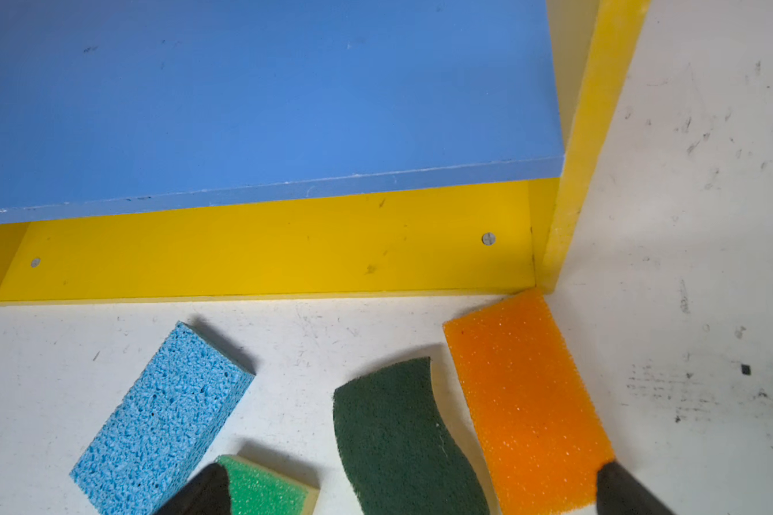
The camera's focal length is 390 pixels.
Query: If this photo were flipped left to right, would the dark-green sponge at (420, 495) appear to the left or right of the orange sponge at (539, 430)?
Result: Right.
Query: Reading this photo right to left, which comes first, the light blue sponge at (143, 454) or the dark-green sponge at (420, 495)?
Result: The dark-green sponge.
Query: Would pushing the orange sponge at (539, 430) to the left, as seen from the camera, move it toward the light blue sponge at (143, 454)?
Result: Yes.
